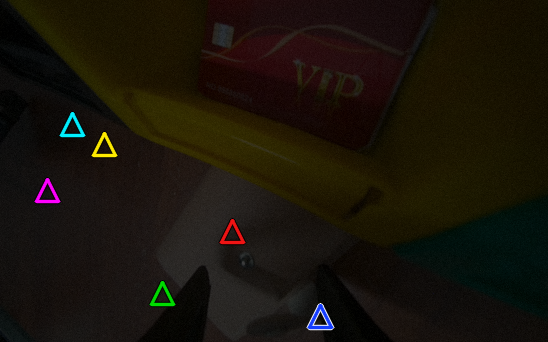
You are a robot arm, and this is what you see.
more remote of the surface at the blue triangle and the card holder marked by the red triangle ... The card holder marked by the red triangle
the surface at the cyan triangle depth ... 6.4 inches
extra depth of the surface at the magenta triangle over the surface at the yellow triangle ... 1.4 inches
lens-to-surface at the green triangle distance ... 6.1 inches
